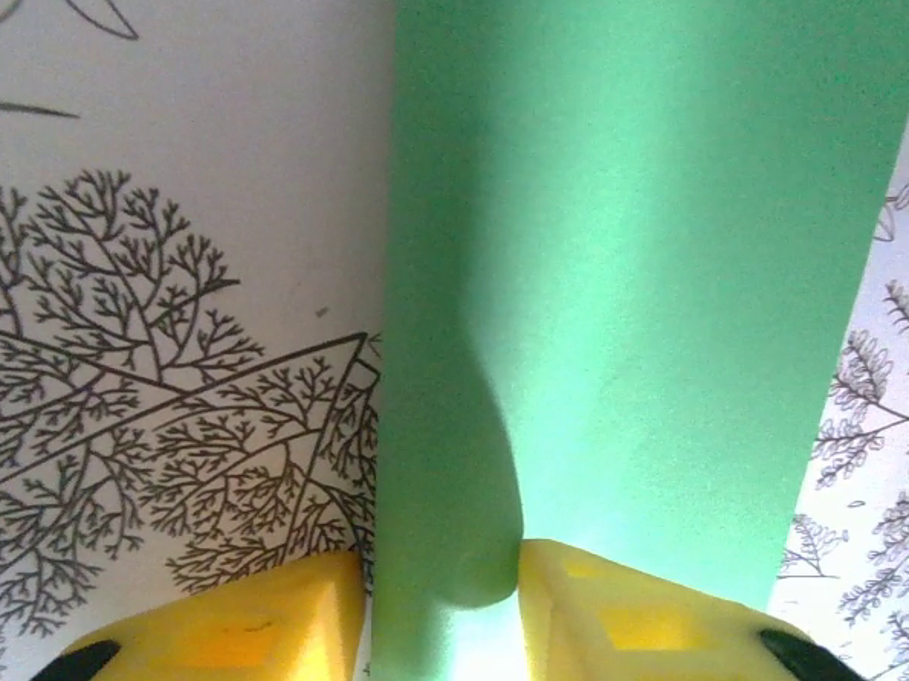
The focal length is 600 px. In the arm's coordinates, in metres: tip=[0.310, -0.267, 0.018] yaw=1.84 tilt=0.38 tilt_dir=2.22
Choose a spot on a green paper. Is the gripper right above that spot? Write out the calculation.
Green paper: at (642, 173)
Spot straight below the gripper: (436, 571)
Error right in the image: about 0.031 m
Error up in the image: about 0.060 m
Image right, in the arm's axes = (cos(yaw), sin(yaw)) = (cos(1.84), sin(1.84)) = (-0.266, 0.964)
Image up, in the arm's axes = (-sin(yaw), cos(yaw)) = (-0.964, -0.266)
Move = error right * image right + error up * image up = 0.031 * (-0.266, 0.964) + 0.060 * (-0.964, -0.266) = (-0.066, 0.014) m
Target = tip + move = (0.310, -0.267) + (-0.066, 0.014) = (0.244, -0.253) m
Length of the move = sqrt((-0.066)^2 + 0.014^2) = 0.067 m
Lined up (within 0.02 m)? 0.067 >= 0.02, so no
